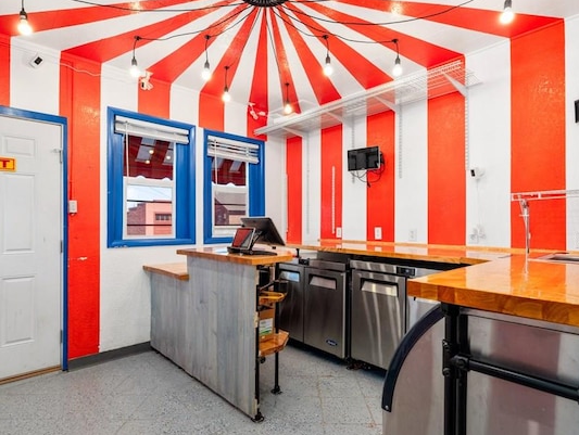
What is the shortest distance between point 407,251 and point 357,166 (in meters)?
1.43

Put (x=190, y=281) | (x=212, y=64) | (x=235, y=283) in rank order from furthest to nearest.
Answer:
(x=212, y=64)
(x=190, y=281)
(x=235, y=283)

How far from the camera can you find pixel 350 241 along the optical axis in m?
4.13

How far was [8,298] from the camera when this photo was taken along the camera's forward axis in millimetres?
2748

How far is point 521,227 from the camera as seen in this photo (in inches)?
113

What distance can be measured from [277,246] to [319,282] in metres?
0.76

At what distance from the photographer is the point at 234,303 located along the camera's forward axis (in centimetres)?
231

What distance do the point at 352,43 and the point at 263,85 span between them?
1209mm

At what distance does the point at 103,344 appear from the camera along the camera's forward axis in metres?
3.19

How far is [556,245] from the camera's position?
2.67 m

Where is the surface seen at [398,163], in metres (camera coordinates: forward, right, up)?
(3.76, 1.19, 0.60)

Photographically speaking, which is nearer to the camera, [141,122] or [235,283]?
[235,283]

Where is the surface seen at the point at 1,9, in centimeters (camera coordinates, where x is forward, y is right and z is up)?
(241, -211, 153)

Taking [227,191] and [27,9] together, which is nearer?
[27,9]

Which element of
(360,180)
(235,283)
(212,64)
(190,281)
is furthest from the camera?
(360,180)

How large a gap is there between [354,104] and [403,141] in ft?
2.20

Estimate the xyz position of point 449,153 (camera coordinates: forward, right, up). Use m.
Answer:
(3.36, 1.56, 0.63)

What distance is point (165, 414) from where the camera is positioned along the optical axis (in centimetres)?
229

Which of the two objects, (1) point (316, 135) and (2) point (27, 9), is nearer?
(2) point (27, 9)

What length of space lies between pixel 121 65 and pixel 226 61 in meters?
1.06

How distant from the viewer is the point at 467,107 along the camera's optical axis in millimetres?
3235

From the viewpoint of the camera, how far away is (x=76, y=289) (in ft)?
10.0

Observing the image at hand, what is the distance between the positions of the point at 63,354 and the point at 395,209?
3589 mm
